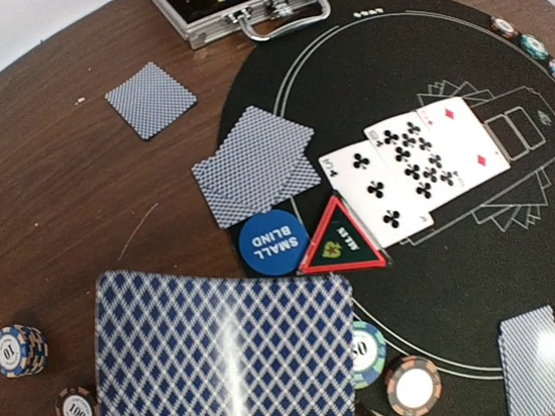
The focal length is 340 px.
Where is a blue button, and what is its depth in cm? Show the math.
Location: (273, 239)
Opposite edges: (239, 242), (307, 242)
Size in pixels = 307 − 239 = 68 px
Real size ≈ 4.8 cm
Distance = focal length × real size ÷ size in pixels = 340 × 4.8 ÷ 68 = 24.0 cm
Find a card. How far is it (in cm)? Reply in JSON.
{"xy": [356, 171], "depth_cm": 25.4}
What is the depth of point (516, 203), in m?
0.229
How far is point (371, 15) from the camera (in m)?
0.317
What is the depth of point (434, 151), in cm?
25.1
